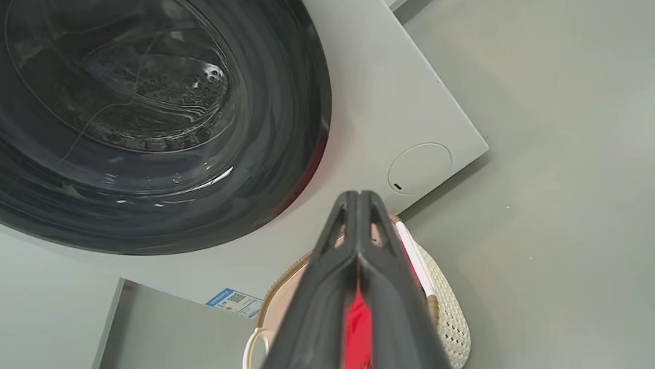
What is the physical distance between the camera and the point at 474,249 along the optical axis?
0.54m

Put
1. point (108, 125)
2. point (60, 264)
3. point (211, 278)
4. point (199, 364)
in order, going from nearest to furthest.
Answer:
point (108, 125)
point (211, 278)
point (199, 364)
point (60, 264)

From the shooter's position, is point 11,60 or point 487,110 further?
point 487,110

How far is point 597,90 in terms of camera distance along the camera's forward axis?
0.53 meters

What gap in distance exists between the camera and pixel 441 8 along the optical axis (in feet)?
3.31

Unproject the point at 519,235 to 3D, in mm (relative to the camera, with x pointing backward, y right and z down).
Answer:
(-499, 283, 76)

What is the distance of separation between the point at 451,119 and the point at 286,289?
0.37 m

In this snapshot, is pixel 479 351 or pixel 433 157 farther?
pixel 433 157

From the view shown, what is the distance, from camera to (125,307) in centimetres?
132.9

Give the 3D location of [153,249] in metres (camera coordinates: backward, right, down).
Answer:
(-0.573, -0.260, 0.099)

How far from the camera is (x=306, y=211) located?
0.60m

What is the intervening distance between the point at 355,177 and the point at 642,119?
42.4cm

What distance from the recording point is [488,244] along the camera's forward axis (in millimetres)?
529

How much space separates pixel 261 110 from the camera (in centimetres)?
47.8

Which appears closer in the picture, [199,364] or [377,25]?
[377,25]

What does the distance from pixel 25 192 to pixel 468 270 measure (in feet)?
2.03

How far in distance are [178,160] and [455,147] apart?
0.42 m

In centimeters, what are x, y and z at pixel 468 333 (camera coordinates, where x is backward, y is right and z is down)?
(-47.0, 19.3, 20.6)

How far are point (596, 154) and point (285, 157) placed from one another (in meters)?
0.45

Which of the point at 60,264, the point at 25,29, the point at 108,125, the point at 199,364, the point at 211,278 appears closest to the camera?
the point at 25,29

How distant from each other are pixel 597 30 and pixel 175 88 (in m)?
0.70

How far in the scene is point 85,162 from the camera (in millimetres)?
531

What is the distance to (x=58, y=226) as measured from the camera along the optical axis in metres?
0.53
